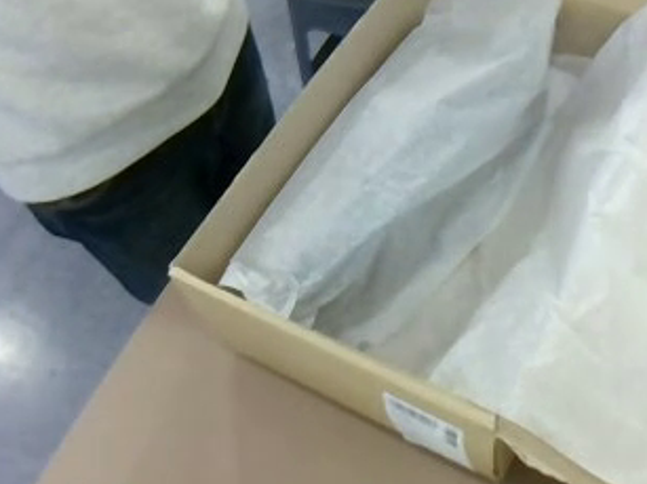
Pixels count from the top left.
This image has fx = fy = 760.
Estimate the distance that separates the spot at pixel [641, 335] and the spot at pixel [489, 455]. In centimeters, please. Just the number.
10
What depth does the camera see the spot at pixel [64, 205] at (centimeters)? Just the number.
73
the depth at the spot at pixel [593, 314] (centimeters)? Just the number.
37
